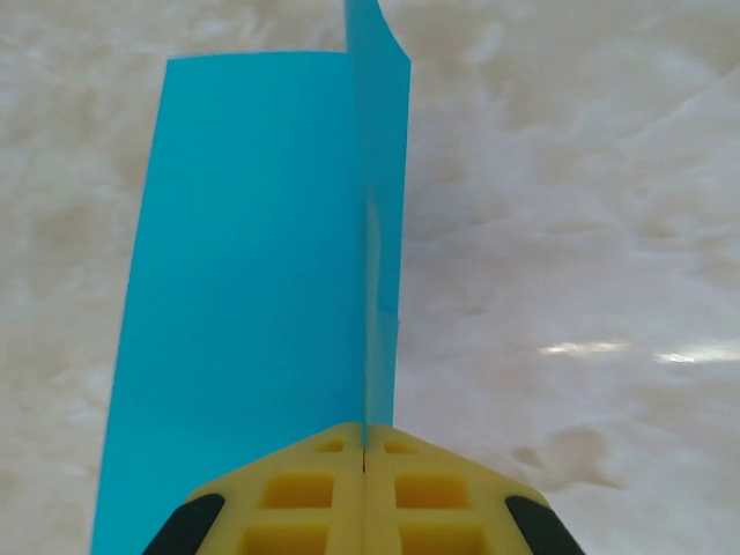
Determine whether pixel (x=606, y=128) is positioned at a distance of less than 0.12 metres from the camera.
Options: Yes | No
No
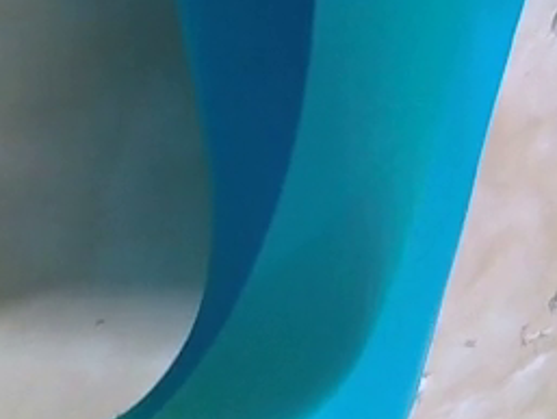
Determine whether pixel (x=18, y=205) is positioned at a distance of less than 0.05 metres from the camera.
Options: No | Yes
No
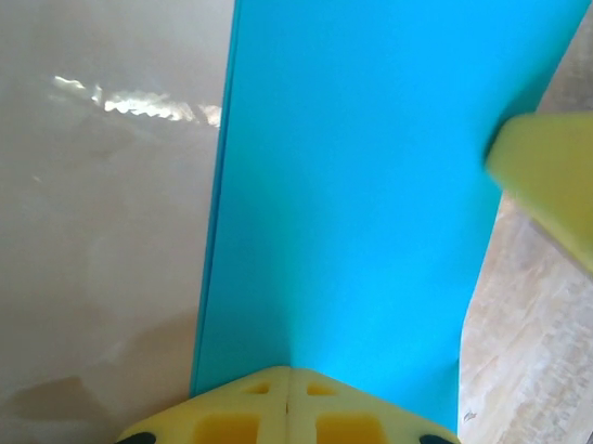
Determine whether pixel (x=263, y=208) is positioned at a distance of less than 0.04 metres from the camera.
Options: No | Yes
No
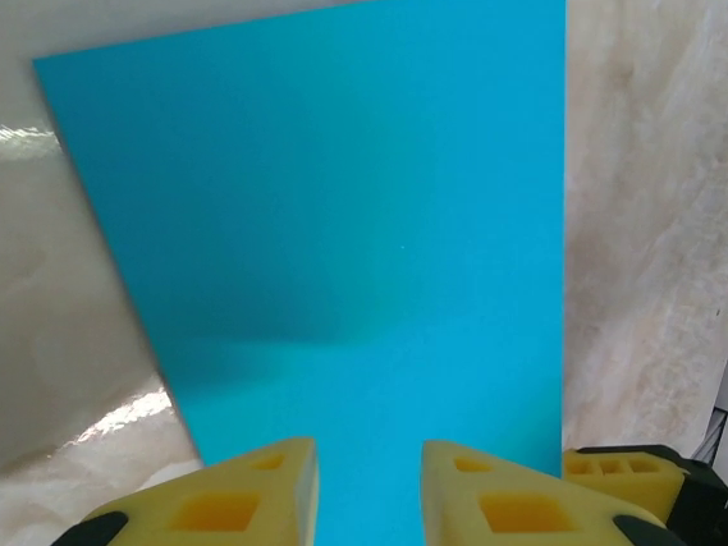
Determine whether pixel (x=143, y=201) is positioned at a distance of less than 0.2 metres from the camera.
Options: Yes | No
Yes
